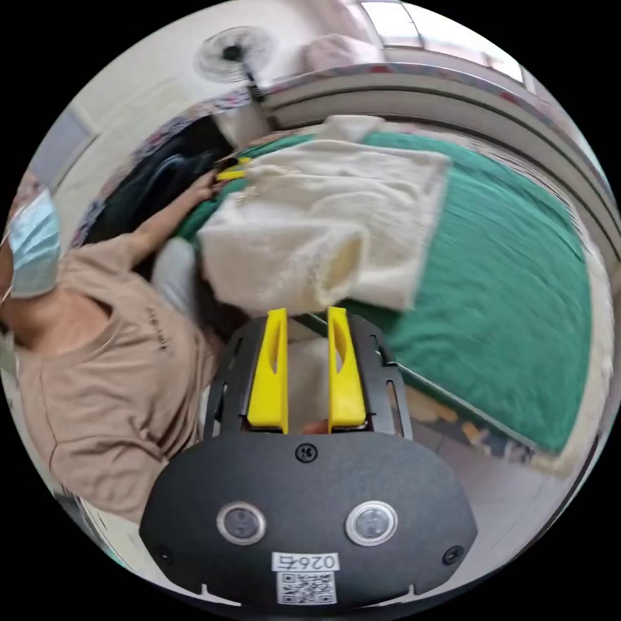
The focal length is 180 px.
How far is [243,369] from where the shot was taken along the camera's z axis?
0.077 m

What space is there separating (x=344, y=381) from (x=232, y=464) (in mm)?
52

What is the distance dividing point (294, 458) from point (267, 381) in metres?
0.036

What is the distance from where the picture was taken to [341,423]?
0.060 m

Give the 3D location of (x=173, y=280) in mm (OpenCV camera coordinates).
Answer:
(-417, -101, 441)

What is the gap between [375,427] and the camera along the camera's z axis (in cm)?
5.6

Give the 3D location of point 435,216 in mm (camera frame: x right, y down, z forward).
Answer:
(224, -181, 264)

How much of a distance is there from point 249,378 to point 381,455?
0.059m

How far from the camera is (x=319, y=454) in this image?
0.144 ft

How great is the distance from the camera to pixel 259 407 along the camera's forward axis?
0.064 m

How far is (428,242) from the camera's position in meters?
0.255

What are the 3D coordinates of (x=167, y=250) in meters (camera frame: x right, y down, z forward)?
(-0.457, -0.200, 0.444)

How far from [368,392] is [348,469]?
33mm

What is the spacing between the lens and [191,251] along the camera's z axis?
1.682ft

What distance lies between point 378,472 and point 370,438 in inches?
0.43

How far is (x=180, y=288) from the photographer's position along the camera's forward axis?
461 millimetres

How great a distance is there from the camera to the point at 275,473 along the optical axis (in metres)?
0.039

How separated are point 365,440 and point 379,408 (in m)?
0.018
